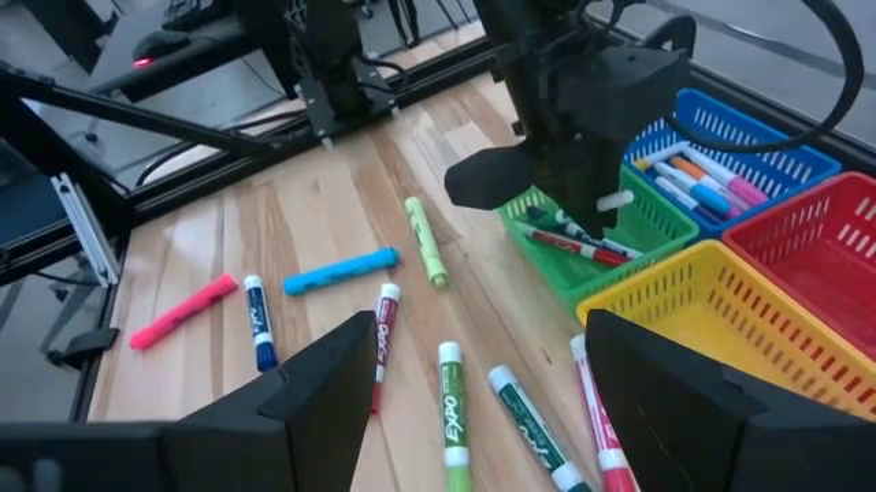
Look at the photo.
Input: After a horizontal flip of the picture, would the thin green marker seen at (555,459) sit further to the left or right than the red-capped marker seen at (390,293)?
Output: left
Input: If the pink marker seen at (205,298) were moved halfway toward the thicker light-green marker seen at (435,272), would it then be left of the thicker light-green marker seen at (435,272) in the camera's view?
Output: yes
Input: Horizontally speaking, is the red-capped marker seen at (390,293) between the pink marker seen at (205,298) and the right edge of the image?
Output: yes
